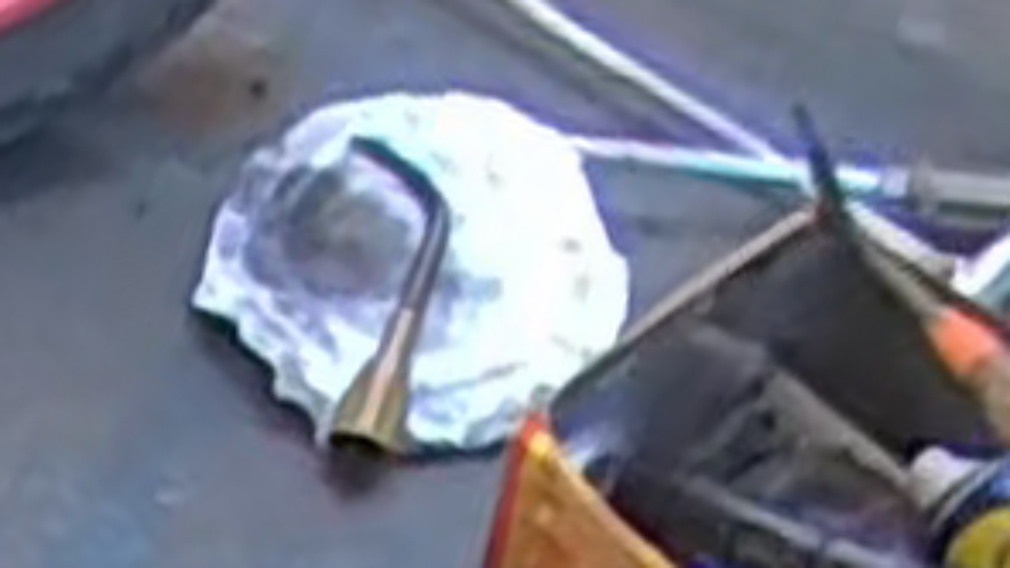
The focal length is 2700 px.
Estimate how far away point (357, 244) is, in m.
1.04
